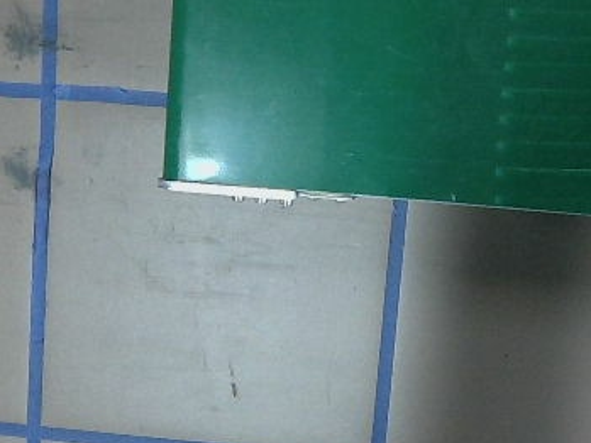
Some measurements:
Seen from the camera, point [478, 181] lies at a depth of 43.6 centimetres.
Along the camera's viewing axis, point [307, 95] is 44.4 centimetres out.
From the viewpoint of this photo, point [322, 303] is 53.6 centimetres away.
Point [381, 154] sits 44.2 centimetres from the camera.
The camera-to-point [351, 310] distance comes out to 53.4 centimetres.
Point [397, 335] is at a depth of 53.2 centimetres.
